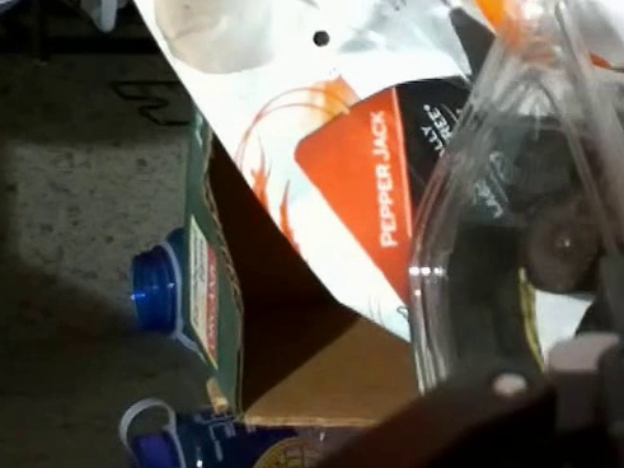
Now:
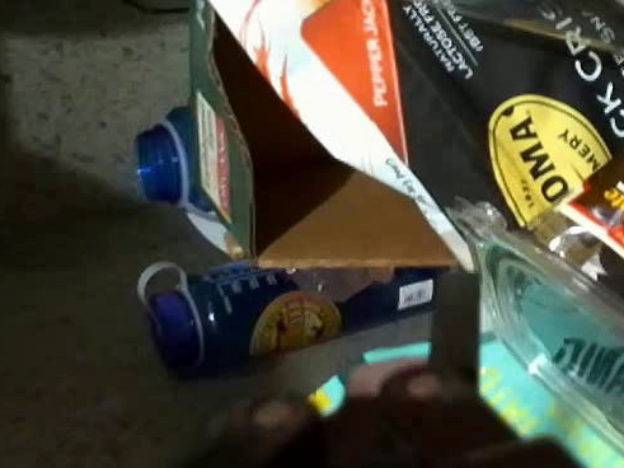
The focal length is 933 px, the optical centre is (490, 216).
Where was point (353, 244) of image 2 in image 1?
[354, 400]
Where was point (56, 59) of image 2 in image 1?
[66, 170]
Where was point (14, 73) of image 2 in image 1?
[20, 182]
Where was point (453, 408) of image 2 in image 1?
on the gripper
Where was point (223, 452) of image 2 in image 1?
on the gripper
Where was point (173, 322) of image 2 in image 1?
out of view
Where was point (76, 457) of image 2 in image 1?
out of view
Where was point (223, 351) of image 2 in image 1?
out of view
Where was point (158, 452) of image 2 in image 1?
out of view
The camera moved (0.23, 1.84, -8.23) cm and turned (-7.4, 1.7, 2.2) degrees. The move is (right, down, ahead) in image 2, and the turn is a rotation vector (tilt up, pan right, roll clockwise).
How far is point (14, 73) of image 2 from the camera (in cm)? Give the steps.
Match in image 1: (20, 182)
Lens distortion: small
With the camera's turn undone = (20, 182) rotated by (7.4, -1.7, -2.2) degrees = (-25, 78)
Disparity in x = -25 − 14 = -39 px
Pixels from centre = -25 − 490 = -515 px
Depth = (focal length × move right − pixels from centre × move ahead) / disparity = (933 × 0.23 − (-515) × (-8.23)) / (-39) = (214.59 − 4238.45) / (-39) = -4023.86 / (-39) = 103.2 cm
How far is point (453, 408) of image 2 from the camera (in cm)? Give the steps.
Match in image 1: it moves with the camera, so can't triangulate
Estimated depth ≈ 11.7 cm
